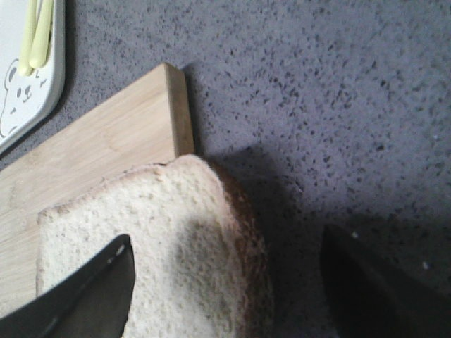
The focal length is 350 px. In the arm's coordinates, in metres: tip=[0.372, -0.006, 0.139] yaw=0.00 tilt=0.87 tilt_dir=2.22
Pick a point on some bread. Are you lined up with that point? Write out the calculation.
Bread: pixel (163, 240)
Spot straight below the gripper: (245, 256)
Offset right in the picture ≈ -0.040 m
Offset up in the picture ≈ 0.008 m
Picture right, in the arm's axes = (cos(yaw), sin(yaw)) = (cos(0.00), sin(0.00)) = (1.000, 0.000)
Picture up, in the arm's axes = (-sin(yaw), cos(yaw)) = (0.000, 1.000)
Move = offset right · picture right + offset up · picture up = -0.040 · (1.000, 0.000) + 0.008 · (0.000, 1.000) = (-0.040, 0.008) m
Goal = tip + move = (0.372, -0.006) + (-0.040, 0.008) = (0.332, 0.002) m
Distance to move = √((-0.040)² + 0.008²) = 0.041 m
Lined up (within 0.02 m)? 0.041 ≥ 0.02, so no
